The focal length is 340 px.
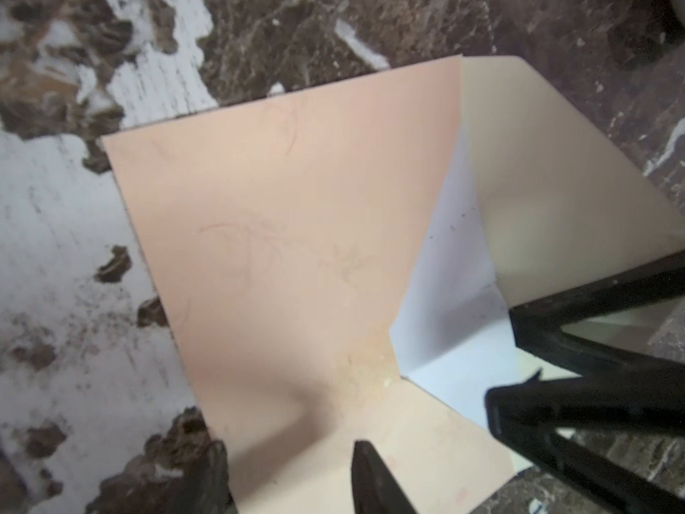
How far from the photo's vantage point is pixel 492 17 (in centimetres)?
13.0

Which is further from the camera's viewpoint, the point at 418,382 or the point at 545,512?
the point at 545,512

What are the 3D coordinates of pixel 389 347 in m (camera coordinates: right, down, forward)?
(0.015, 0.029, 0.117)

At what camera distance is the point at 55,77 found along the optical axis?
0.07 meters

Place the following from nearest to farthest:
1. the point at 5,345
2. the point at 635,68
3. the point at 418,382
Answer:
the point at 5,345 < the point at 418,382 < the point at 635,68

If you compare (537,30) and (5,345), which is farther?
(537,30)

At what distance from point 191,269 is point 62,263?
2.9 cm

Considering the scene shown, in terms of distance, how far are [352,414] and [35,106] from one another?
115mm

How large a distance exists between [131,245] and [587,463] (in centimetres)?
12.3

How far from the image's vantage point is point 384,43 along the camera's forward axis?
10.8 cm

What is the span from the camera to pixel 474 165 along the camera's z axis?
0.428 feet

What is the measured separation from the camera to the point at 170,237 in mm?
80

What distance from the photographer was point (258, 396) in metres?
0.10

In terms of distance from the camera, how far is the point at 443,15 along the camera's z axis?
119 mm

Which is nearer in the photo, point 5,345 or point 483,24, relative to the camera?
point 5,345

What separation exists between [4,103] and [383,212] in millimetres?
98

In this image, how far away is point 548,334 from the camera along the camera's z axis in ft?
0.45

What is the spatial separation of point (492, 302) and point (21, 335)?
14.9 centimetres

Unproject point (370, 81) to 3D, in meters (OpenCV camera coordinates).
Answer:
(0.007, -0.049, 0.106)

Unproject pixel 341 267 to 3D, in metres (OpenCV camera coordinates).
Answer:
(-0.001, 0.003, 0.105)

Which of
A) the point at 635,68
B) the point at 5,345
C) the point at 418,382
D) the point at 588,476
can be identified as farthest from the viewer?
the point at 635,68

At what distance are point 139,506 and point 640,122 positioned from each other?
0.809 ft

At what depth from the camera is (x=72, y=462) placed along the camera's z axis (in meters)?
0.07
